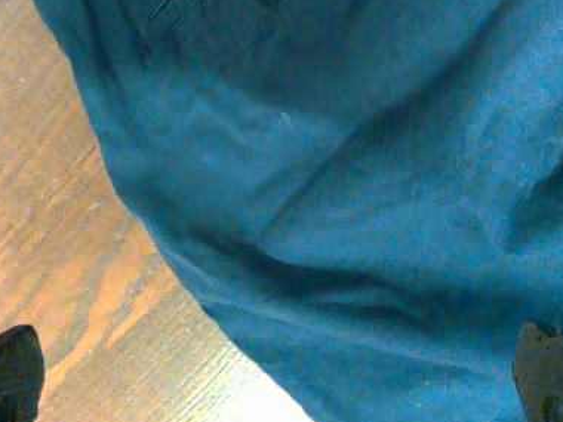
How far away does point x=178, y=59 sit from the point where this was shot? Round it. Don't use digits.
Twenty-three centimetres
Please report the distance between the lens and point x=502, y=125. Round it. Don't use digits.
Seventeen centimetres
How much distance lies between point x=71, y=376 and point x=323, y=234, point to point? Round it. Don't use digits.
Eighteen centimetres
